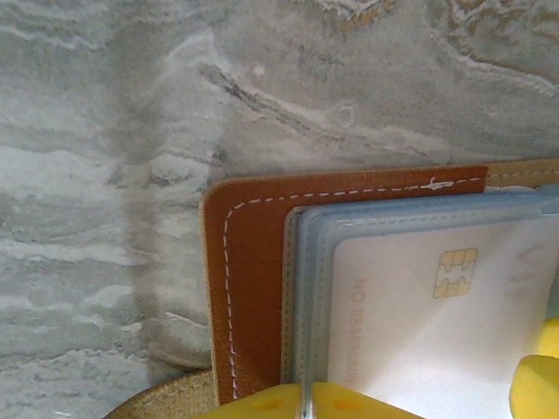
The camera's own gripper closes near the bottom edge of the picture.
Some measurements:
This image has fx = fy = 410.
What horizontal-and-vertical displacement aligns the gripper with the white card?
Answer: Right by 1.1 inches, up by 0.8 inches.
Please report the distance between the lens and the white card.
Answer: About 3.5 inches.
